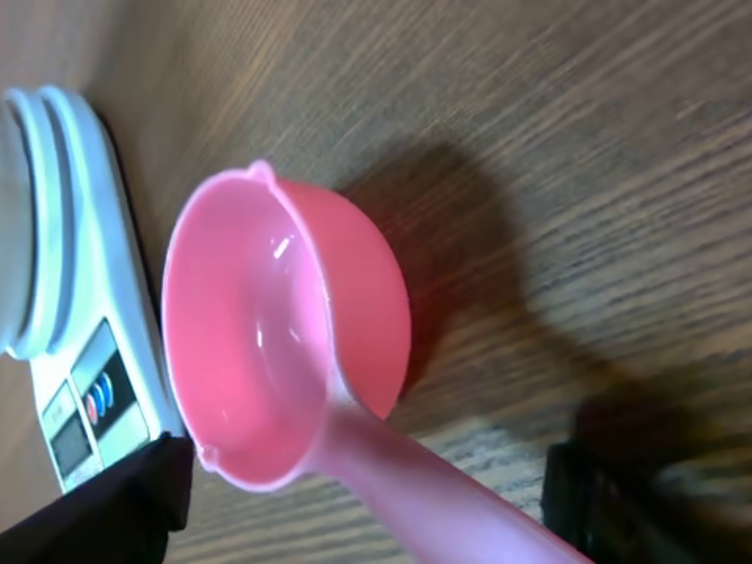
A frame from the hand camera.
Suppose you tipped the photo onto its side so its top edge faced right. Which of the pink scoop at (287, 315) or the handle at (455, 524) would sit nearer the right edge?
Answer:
the pink scoop
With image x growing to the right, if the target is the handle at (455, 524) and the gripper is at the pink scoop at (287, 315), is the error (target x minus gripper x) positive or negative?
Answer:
positive
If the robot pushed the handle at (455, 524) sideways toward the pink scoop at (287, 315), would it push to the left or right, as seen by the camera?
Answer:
left
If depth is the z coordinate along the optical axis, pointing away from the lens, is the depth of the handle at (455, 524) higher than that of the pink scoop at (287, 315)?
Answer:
no
